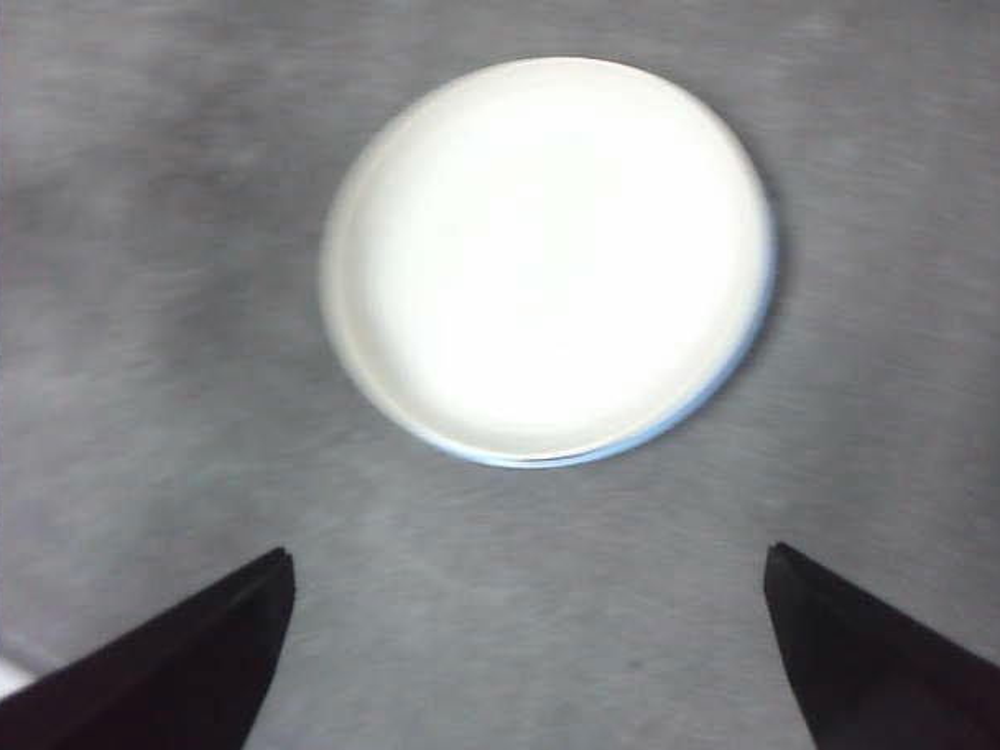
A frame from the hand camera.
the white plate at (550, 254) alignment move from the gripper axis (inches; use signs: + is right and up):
[0.4, 0.1]
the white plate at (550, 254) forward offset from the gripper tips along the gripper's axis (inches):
10.8
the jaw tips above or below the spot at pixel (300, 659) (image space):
above
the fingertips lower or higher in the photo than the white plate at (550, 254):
lower
